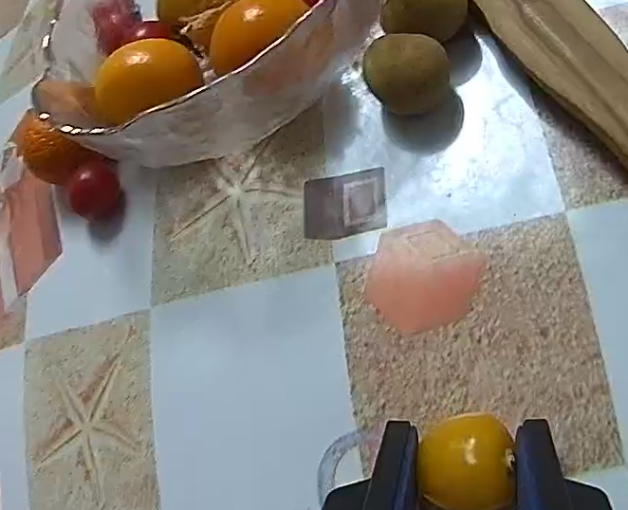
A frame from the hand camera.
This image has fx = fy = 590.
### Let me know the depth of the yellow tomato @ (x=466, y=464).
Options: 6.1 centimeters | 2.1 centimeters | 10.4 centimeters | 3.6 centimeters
10.4 centimeters

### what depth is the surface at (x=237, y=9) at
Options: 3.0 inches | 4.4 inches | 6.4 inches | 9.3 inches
6.4 inches

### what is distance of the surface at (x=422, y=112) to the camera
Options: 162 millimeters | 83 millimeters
162 millimeters

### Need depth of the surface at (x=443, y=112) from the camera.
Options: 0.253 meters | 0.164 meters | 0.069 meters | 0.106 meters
0.164 meters

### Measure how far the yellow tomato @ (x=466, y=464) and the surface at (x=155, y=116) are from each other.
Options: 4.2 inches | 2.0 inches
4.2 inches

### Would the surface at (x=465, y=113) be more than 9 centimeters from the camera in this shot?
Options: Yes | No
Yes

